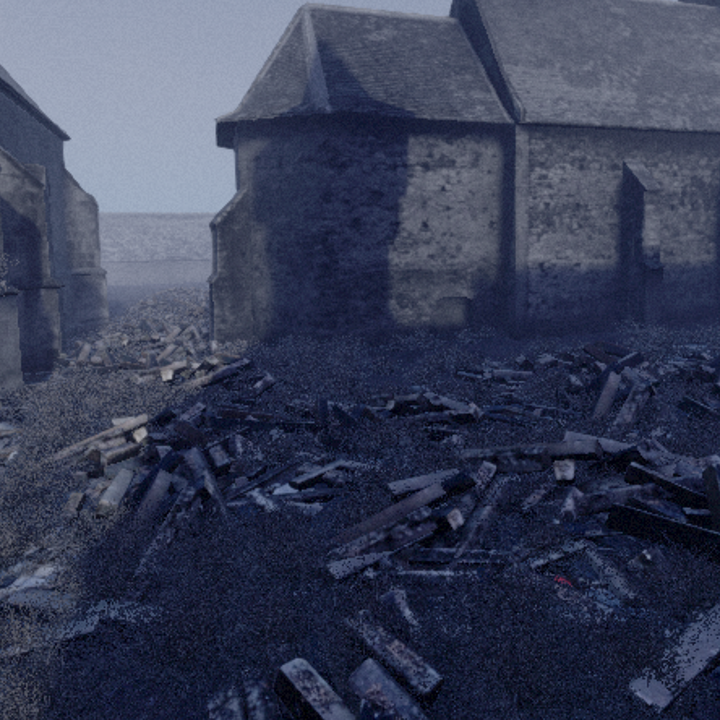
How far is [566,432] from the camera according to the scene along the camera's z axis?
688 cm

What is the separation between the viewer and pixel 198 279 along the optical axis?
63.2 metres

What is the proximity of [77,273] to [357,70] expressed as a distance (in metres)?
12.9

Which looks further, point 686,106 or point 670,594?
point 686,106

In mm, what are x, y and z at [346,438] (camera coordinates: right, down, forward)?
(-203, 1066, 7541)

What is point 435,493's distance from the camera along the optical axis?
549 cm

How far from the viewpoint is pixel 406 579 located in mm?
4312

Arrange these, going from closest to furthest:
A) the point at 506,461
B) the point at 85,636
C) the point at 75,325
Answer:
the point at 85,636
the point at 506,461
the point at 75,325

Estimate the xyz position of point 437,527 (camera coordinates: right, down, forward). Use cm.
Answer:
(71, 152, 507)

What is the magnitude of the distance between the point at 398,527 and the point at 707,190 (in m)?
19.5

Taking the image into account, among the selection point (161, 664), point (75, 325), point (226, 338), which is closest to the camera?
point (161, 664)

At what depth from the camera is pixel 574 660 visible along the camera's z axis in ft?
11.8

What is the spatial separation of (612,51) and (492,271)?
32.6 ft

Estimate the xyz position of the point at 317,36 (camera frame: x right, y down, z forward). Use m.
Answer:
(-1.44, -10.79, 16.05)

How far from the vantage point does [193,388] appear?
10.6m

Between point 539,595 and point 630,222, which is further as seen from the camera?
point 630,222

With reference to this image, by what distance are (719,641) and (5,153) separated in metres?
15.8

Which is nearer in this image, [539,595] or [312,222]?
[539,595]

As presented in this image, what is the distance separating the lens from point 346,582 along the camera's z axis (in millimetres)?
4693

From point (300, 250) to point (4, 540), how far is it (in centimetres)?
1193

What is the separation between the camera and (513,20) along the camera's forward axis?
17.6 meters

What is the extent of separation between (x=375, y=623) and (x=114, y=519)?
2.97 meters

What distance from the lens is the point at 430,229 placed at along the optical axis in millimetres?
16252
